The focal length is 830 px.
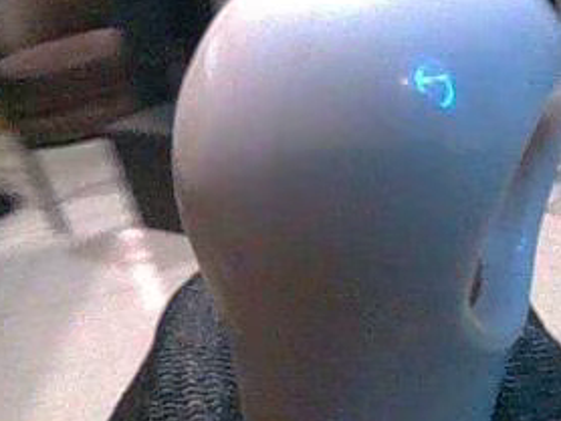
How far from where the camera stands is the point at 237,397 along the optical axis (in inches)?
2.53

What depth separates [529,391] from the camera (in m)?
0.07

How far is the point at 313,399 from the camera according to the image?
0.06 metres

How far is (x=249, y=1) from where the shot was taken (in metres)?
0.07

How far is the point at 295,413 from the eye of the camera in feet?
0.19

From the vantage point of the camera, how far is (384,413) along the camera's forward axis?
57 mm

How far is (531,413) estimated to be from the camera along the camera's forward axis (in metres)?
0.07

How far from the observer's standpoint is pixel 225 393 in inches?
2.56
